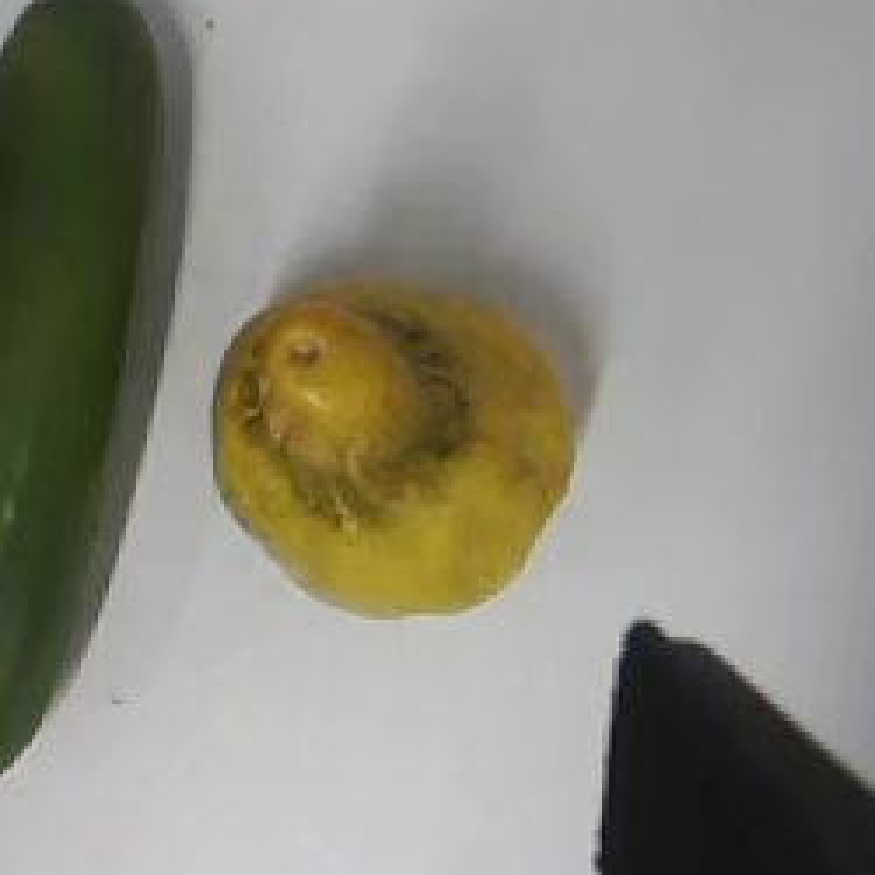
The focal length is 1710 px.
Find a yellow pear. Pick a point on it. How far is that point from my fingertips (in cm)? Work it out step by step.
Where the fingertips would meet: pixel (244, 759), depth: about 12.1 cm
Yellow pear: pixel (386, 418), depth: about 30.6 cm
Ahead = object depth - fingertip depth = 30.6 - 12.1 = 18.5 cm
Right of the fingertips: about 2.4 cm
Down from the fingertips: about -2.2 cm
Distance = sqrt(ahead^2 + right^2 + down^2) = sqrt(18.5^2 + 2.4^2 + (-2.2)^2) = 18.8 cm
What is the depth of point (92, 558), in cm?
37.3
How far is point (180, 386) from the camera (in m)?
0.396
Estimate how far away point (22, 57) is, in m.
0.377
